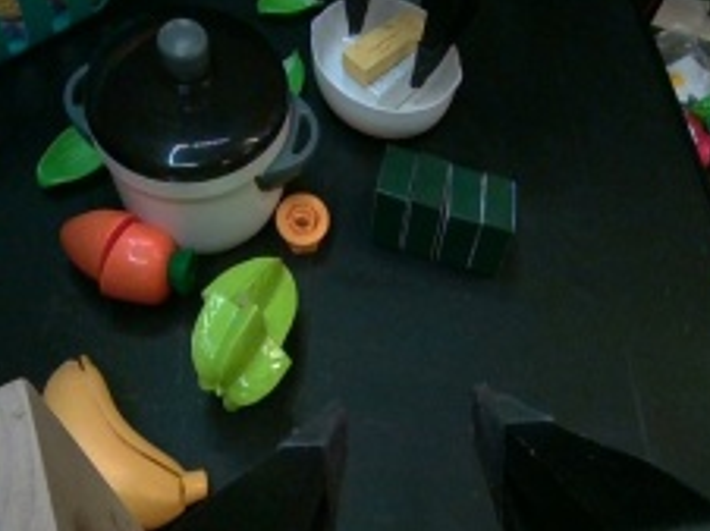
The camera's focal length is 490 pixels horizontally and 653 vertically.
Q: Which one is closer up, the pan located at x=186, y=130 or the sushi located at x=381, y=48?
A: The pan
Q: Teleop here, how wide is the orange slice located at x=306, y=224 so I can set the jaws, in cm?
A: Approx. 4cm
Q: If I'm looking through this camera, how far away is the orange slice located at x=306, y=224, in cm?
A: Approx. 34cm
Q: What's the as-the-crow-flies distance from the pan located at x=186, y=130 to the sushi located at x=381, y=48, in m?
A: Approx. 0.18m
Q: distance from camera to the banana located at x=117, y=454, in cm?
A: Approx. 24cm
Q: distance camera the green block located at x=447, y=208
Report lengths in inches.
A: Approx. 13in
